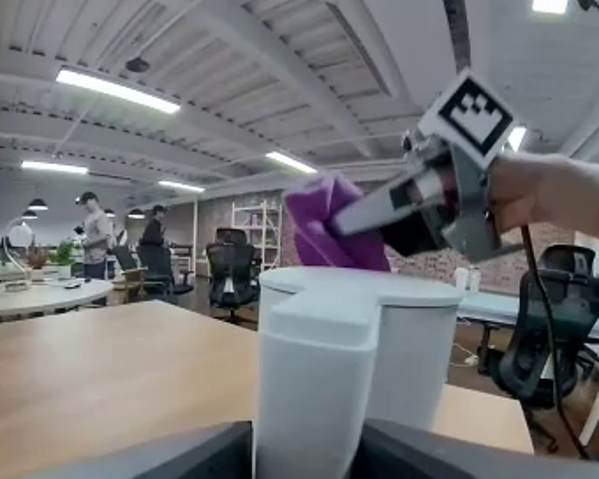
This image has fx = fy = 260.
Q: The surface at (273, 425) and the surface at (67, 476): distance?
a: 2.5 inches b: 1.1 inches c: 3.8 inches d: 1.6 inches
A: a
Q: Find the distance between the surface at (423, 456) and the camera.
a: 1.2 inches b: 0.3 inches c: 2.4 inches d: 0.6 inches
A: c
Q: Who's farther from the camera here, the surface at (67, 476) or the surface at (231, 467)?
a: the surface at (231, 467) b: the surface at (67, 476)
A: a
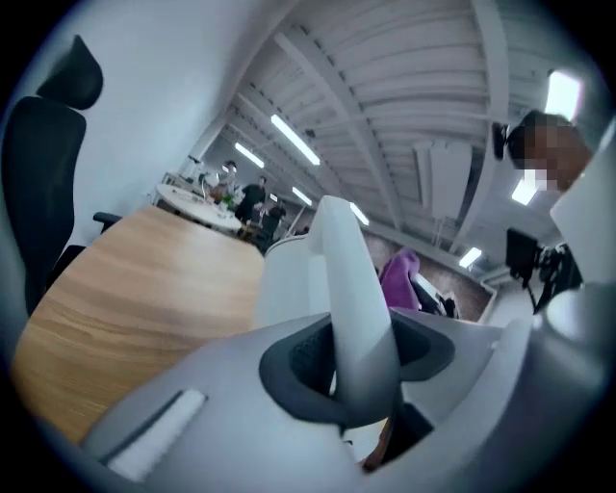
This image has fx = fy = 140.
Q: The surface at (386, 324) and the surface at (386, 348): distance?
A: 0.5 inches
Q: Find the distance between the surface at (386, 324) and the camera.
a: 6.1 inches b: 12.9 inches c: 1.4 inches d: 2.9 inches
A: d
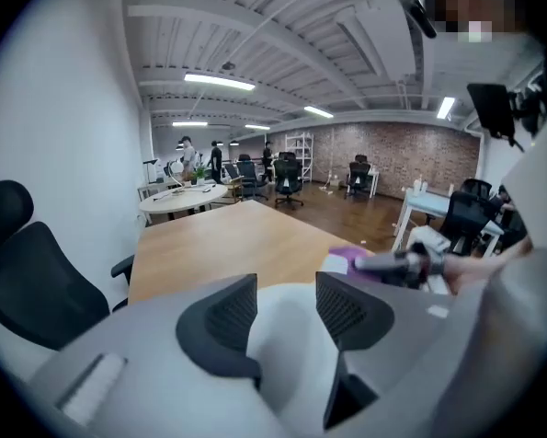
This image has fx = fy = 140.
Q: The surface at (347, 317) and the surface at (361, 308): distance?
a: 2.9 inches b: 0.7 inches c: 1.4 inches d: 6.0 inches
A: b
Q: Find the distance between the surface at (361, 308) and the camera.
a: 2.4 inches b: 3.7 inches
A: a
